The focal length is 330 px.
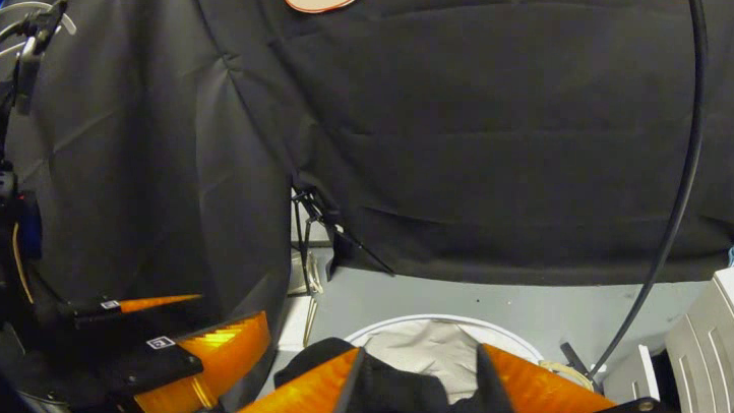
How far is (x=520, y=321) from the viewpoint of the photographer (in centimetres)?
85.4

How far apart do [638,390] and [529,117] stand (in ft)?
2.34

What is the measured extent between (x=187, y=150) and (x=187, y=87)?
20.2 centimetres

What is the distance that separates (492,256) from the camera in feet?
3.04

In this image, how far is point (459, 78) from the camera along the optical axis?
0.64m

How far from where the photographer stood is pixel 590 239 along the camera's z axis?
0.75 m

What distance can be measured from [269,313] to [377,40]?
1104mm

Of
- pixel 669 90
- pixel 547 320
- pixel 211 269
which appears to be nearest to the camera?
pixel 669 90

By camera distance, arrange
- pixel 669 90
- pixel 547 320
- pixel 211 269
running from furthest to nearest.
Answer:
pixel 211 269, pixel 547 320, pixel 669 90

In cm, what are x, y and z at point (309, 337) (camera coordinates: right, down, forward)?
(-21.9, 52.5, 106.5)

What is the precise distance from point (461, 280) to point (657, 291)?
71.1 cm

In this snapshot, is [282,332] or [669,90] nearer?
[669,90]

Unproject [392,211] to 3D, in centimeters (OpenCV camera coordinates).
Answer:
(7.6, 1.6, 95.8)

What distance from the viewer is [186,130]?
81.0cm

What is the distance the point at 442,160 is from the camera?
77.9cm

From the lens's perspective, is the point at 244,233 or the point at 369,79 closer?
the point at 369,79

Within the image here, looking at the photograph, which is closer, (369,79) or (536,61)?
(536,61)

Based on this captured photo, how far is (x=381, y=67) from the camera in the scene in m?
0.69

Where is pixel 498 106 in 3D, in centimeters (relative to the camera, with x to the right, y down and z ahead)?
(28.5, -25.2, 64.2)

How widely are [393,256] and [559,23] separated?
36.48 inches

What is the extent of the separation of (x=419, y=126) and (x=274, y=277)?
30.40 inches

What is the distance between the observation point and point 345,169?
3.136 feet

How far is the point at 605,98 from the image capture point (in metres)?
0.52
